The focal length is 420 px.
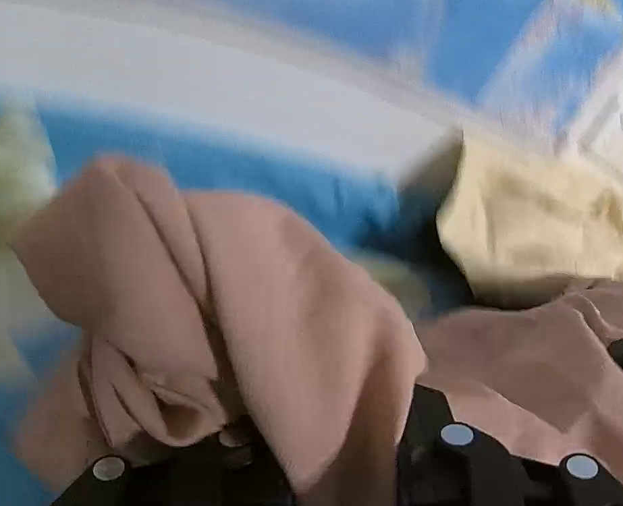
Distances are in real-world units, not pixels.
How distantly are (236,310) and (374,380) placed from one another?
37 millimetres

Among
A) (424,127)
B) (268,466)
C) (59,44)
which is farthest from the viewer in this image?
(424,127)

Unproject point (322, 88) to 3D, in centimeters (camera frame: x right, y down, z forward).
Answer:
(0.8, -13.6, 32.4)

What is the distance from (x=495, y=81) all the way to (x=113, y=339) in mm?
379

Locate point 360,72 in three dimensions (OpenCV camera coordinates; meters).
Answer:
(0.038, -0.149, 0.319)

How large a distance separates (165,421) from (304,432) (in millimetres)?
31

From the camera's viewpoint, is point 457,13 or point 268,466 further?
point 457,13

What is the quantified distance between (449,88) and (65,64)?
1.068 ft

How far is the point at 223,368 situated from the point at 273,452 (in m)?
0.021

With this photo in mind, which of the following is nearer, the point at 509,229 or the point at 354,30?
the point at 354,30

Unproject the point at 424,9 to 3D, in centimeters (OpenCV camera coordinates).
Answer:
(8.6, -19.3, 28.0)

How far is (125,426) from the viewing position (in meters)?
0.082

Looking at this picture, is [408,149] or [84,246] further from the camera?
[408,149]

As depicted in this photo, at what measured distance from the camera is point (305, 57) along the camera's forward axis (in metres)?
0.300

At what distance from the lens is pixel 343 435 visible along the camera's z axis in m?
0.087

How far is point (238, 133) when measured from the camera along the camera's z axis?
339mm

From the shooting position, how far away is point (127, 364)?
0.277 ft

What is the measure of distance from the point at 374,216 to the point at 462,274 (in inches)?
4.11

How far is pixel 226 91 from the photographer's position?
1.020ft

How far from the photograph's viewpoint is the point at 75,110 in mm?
276

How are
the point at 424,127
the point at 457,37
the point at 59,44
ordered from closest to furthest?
the point at 59,44
the point at 457,37
the point at 424,127

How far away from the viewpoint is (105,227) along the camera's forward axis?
8.6cm

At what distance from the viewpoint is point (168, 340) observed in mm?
85
